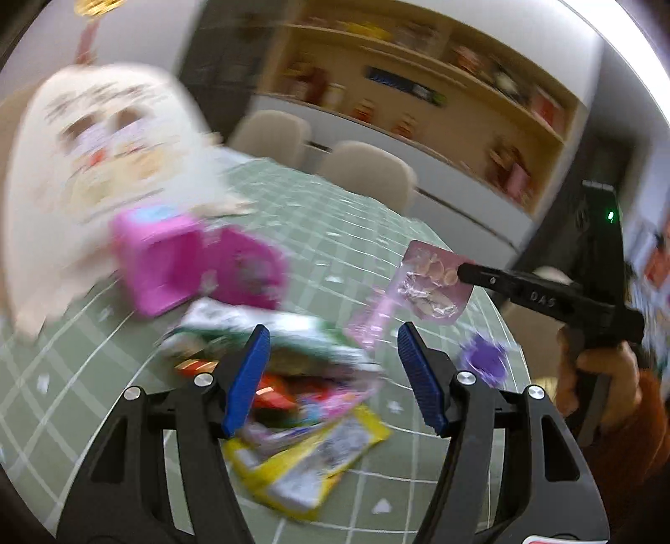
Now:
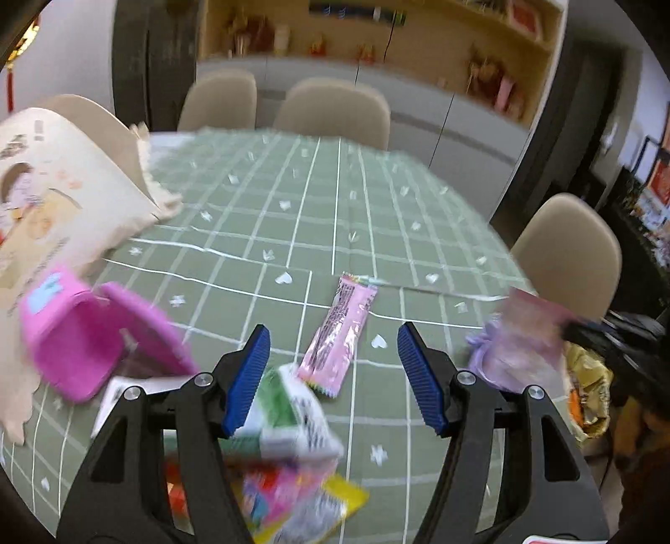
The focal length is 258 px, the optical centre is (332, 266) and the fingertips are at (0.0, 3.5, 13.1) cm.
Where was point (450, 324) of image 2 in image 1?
[447, 338]
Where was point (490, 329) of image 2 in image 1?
[478, 339]
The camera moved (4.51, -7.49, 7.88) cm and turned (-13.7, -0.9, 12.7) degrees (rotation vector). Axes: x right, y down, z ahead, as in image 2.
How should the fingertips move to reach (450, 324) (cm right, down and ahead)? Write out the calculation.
In image 1: (447, 338)
Lens distortion: significant, but it mostly cancels in the depth
Corrected for the turn = (447, 338) rotated by (13.7, 0.9, -12.7) degrees = (455, 249)
Parallax in y = 249 - 324 = -75 px
Pixels from centre = 249 - 266 = -17 px
Depth = (focal length * move down - pixels from centre * move ahead) / parallax = (258 * (-7.49) - (-17) * 7.88) / (-75) = (-1932.42 - (-133.96)) / (-75) = -1798.46 / (-75) = 24.0 cm
Right of the camera ≈ 12.1 cm
Down from the camera ≈ 5.9 cm
Offset = (right, down, depth) - fingertips = (12.1, 5.9, 24.0) - (0.0, 3.5, 13.1) = (12.1, 2.4, 10.9) cm
If I closed now, would that point be between the fingertips? no
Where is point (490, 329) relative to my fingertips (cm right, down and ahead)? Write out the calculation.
In image 1: (478, 339)
Lens distortion: significant, but it mostly cancels in the depth
Corrected for the turn = (478, 339) rotated by (13.7, 0.9, -12.7) degrees = (486, 243)
Parallax in y = 243 - 329 = -86 px
Pixels from centre = 243 - 266 = -23 px
Depth = (focal length * move down - pixels from centre * move ahead) / parallax = (258 * (-7.49) - (-23) * 7.88) / (-86) = (-1932.42 - (-181.24)) / (-86) = -1751.18 / (-86) = 20.4 cm
Right of the camera ≈ 14.8 cm
Down from the camera ≈ 5.9 cm
Offset = (right, down, depth) - fingertips = (14.8, 5.9, 20.4) - (0.0, 3.5, 13.1) = (14.8, 2.4, 7.3) cm
If I closed now, would that point be between the fingertips? no
